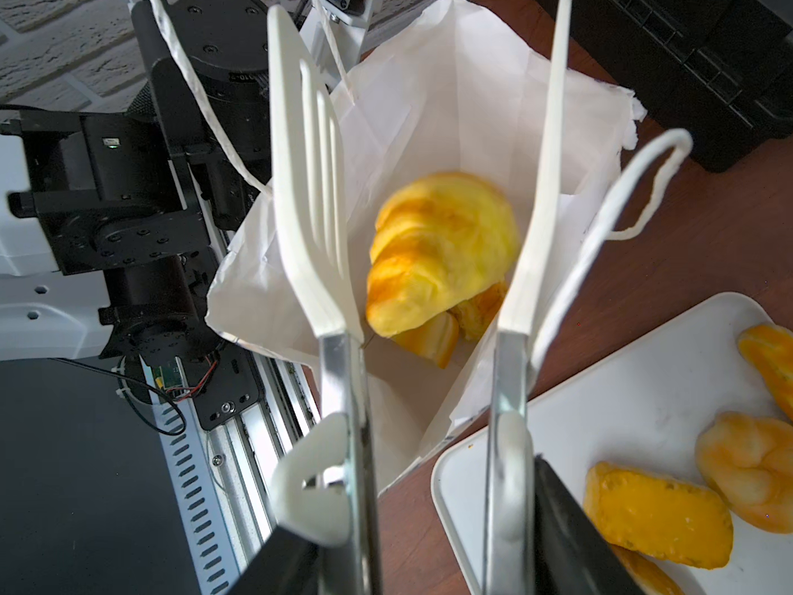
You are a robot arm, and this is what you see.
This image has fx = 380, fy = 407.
how far from the paper bag located at [470, 85] are the gripper tips right now
(A) 0.374 meters
(B) 0.210 meters
Answer:
B
